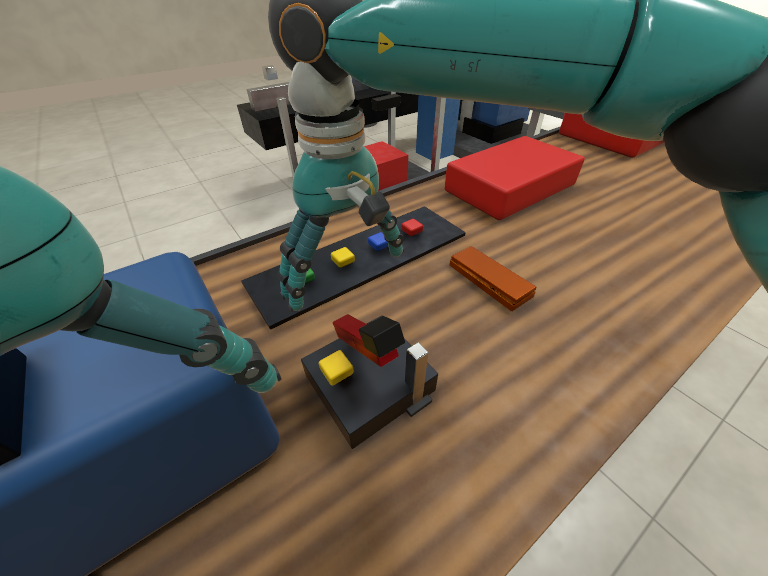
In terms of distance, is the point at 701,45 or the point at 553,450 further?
the point at 553,450

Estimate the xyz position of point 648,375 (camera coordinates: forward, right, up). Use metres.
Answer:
(0.572, 0.441, -0.146)

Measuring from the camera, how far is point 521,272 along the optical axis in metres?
0.764

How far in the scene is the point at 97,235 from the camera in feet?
8.134

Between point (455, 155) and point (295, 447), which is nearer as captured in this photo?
point (295, 447)

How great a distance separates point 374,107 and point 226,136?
284.4cm

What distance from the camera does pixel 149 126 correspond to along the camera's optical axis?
13.630 feet

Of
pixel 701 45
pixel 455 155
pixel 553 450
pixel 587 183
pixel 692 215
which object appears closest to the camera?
pixel 701 45

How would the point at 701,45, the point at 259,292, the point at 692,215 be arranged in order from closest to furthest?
the point at 701,45, the point at 259,292, the point at 692,215

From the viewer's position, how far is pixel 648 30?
0.190 m

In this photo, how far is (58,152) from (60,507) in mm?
4837

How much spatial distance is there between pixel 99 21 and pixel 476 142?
21.604ft

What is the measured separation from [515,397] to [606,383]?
0.157 metres

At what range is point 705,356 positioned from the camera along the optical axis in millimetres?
1661

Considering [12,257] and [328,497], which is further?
[328,497]

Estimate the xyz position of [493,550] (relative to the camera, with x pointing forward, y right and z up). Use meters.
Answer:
(0.405, 0.129, -0.310)

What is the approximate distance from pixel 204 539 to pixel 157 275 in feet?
1.083

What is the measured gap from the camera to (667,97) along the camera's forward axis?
0.660ft

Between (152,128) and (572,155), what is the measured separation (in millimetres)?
4795

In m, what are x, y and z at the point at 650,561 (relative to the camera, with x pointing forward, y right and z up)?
(1.100, 0.856, -0.878)

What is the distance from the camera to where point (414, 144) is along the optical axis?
3.635 meters

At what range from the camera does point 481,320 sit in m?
0.664

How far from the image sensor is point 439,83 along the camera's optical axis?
0.776ft
